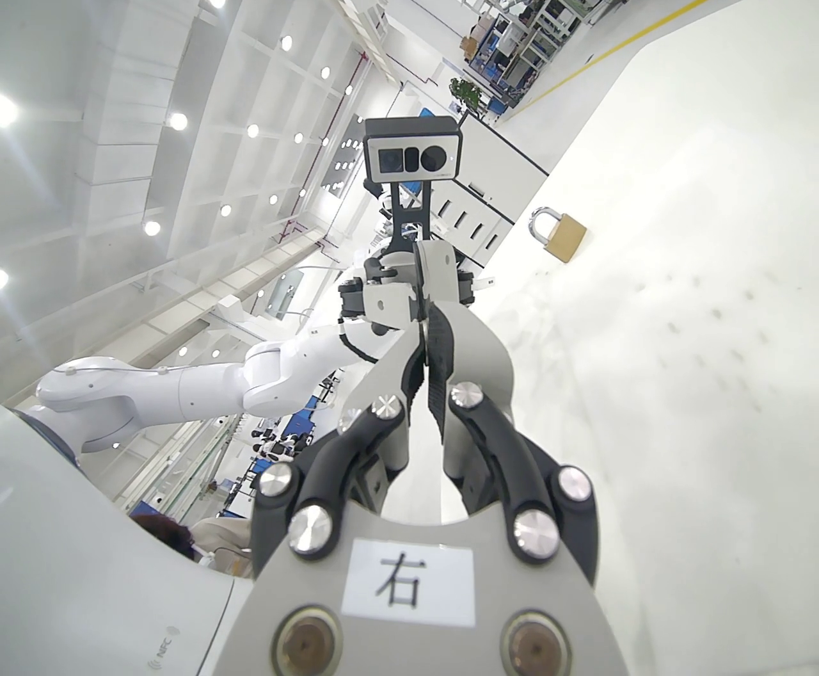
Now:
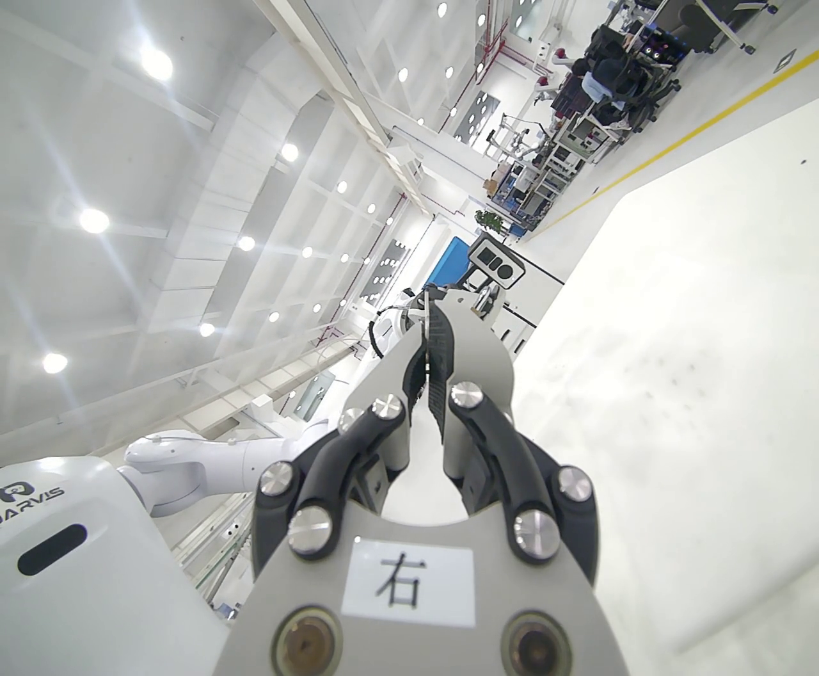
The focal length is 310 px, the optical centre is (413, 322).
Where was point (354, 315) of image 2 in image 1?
[317, 207]
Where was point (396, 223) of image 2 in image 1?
[357, 93]
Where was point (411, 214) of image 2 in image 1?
[375, 81]
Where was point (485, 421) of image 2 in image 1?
on the gripper
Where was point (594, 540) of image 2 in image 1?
on the gripper
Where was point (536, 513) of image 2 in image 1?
on the gripper
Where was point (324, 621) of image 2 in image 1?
on the gripper
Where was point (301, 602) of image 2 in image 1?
on the gripper
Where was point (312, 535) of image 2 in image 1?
on the gripper
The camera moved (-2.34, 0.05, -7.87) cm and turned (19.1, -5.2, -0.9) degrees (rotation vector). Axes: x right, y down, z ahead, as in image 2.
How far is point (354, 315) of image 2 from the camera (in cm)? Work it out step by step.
Match in image 1: (317, 207)
Lens distortion: small
Corrected for the turn = (317, 207) rotated by (-19.1, 5.2, 0.9) degrees = (353, 315)
Shift in x = 353 - 354 = -1 px, too small to triangulate
Estimated depth: about 612.4 cm
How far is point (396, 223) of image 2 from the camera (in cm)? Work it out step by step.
Match in image 1: (357, 93)
Lens distortion: small
Corrected for the turn = (357, 93) rotated by (-19.1, 5.2, 0.9) degrees = (395, 226)
Shift in y = 226 - 223 = 3 px, too small to triangulate
Estimated depth: about 604.0 cm
